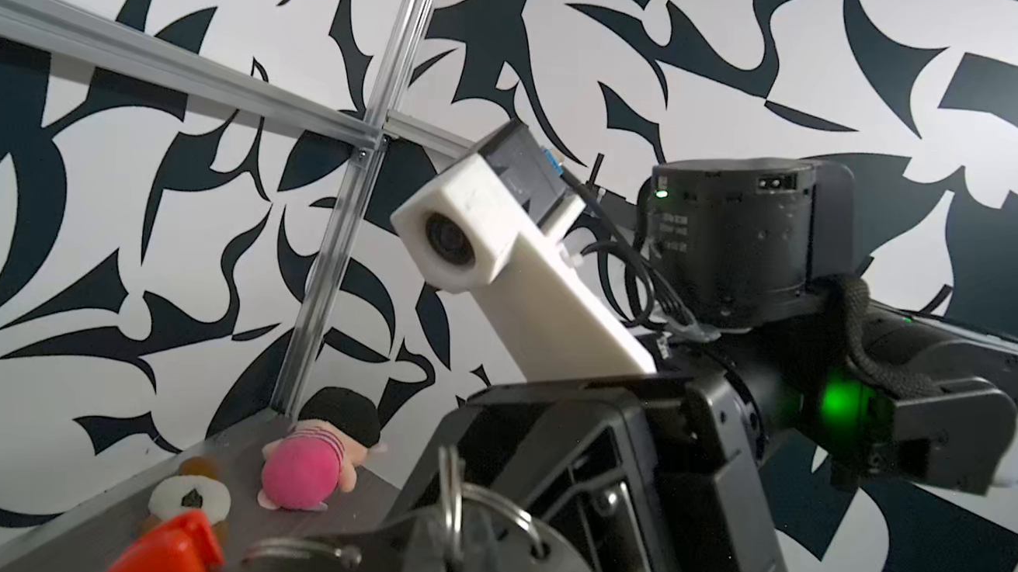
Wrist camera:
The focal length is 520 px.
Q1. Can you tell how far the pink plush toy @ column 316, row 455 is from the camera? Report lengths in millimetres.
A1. 614 millimetres, roughly.

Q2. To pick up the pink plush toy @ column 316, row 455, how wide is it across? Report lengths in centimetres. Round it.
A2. Best guess: 10 centimetres.

